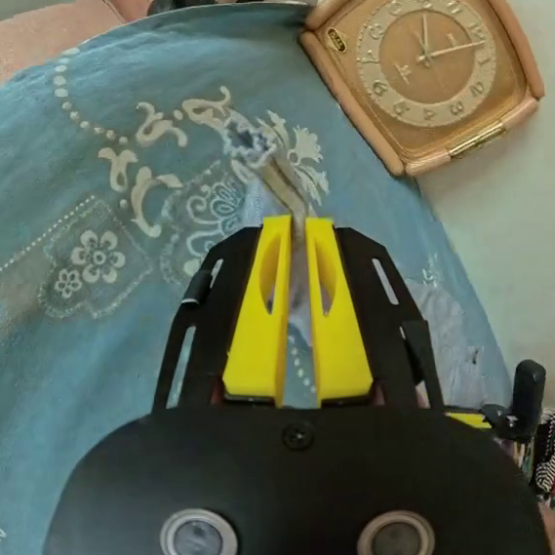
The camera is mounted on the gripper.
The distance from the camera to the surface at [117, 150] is 18.0cm.
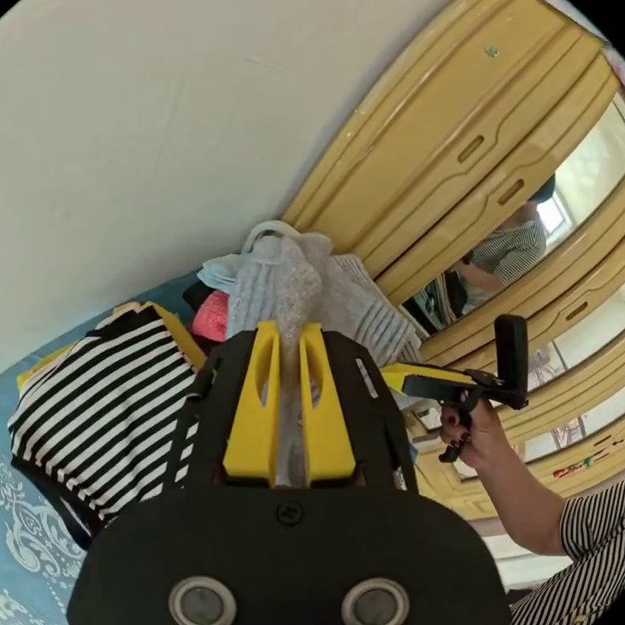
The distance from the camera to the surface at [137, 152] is 30.8cm.
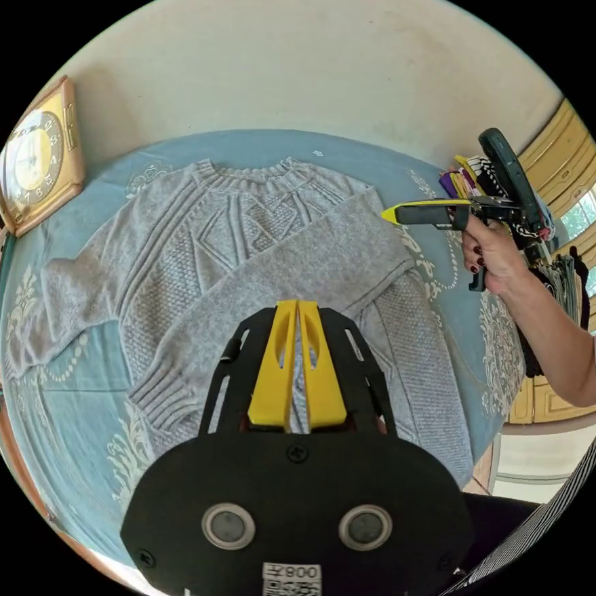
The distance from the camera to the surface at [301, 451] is 4.6cm.
